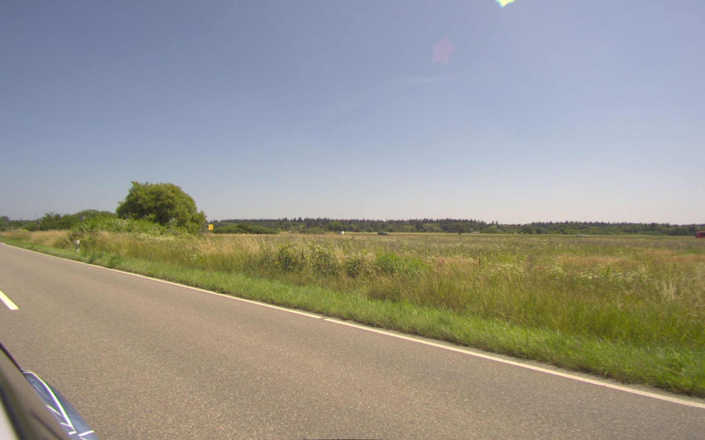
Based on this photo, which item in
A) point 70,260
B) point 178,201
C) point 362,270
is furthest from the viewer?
point 178,201

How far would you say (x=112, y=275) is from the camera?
482 inches

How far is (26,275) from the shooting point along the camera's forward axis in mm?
11997

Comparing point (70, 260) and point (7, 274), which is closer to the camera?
point (7, 274)

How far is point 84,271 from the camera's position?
43.8 feet

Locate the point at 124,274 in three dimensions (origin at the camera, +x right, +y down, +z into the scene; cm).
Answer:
(-776, 190, 1279)

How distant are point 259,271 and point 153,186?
28.1 meters

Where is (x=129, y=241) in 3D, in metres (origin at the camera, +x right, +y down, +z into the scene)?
(-12.61, 1.30, 21.20)

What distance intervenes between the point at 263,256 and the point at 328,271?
3.08 meters

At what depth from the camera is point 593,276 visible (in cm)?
1363

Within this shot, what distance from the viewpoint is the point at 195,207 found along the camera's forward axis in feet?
121

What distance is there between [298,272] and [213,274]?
272 cm

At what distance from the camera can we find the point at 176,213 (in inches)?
1327

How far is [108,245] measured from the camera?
1912cm

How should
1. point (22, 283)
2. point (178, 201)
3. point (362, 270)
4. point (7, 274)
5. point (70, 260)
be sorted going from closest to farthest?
point (362, 270) < point (22, 283) < point (7, 274) < point (70, 260) < point (178, 201)

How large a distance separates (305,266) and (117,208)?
31.1m

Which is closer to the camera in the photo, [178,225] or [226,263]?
[226,263]

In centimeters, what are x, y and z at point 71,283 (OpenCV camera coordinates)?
(-770, 176, 1024)

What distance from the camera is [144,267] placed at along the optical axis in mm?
13789

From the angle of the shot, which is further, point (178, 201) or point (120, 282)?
point (178, 201)

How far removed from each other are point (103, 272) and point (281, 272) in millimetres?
6989

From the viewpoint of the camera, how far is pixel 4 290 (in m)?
8.61

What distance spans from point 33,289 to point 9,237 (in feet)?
167
